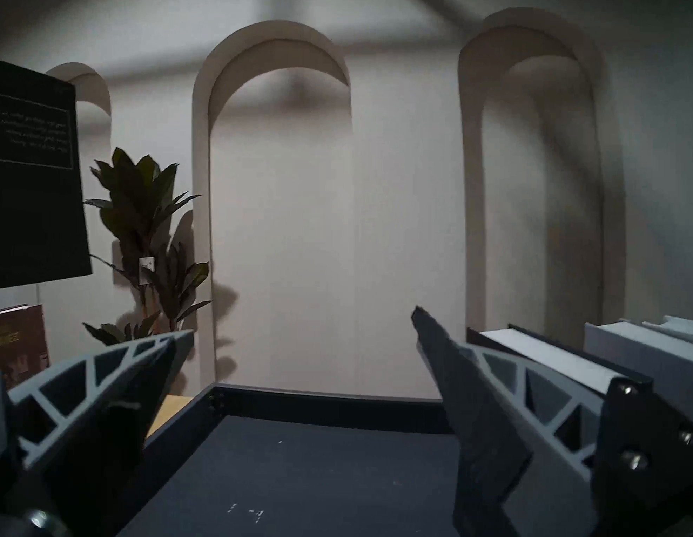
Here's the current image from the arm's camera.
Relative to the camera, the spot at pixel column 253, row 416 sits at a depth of 0.56 m.
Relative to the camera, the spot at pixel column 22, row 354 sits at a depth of 0.45 m.
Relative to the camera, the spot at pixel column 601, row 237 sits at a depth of 1.70 m.
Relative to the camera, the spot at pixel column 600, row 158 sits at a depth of 1.65 m.
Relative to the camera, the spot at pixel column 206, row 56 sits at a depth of 1.51 m.
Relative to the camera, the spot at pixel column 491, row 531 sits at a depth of 0.28 m.
